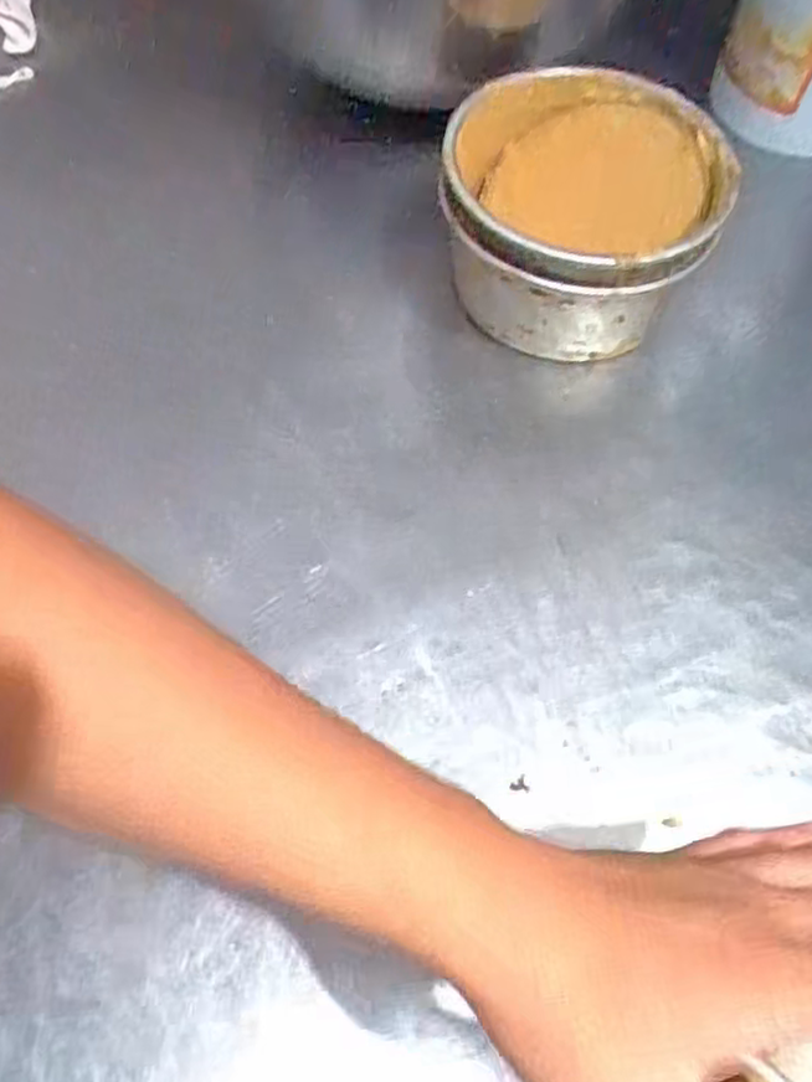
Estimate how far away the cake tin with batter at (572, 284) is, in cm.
52.9
